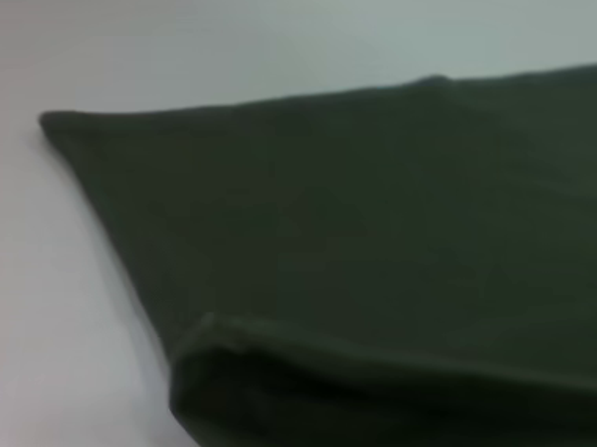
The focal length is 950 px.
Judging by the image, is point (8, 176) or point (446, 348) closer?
point (446, 348)

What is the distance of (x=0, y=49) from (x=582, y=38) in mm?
405

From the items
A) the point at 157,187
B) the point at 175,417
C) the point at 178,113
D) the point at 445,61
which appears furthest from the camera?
the point at 445,61

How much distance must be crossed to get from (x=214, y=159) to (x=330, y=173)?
0.059 m

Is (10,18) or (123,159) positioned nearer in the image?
(123,159)

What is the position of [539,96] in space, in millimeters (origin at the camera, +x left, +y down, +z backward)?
(-149, -79, -582)

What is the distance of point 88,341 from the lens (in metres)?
0.344

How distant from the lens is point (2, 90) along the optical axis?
559 mm

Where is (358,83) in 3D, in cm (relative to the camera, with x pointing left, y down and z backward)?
(-3.7, -8.7, -59.0)

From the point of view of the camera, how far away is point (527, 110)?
55.8cm

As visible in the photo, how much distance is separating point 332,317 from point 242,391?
0.183ft

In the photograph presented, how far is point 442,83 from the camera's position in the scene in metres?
0.593

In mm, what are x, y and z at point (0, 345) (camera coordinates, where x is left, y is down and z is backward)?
(102, 42, -341)

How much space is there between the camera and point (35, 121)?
521 mm

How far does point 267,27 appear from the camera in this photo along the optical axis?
0.687 metres

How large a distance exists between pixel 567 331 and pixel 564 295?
0.086 ft

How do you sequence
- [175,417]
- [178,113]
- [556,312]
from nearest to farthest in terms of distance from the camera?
[175,417] → [556,312] → [178,113]

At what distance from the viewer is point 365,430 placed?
301 mm

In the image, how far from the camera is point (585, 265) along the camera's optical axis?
39.6 cm

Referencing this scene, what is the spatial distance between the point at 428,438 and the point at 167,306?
0.115 m

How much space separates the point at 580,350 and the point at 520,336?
0.022m

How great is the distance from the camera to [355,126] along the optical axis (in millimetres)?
524

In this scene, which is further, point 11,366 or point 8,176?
point 8,176
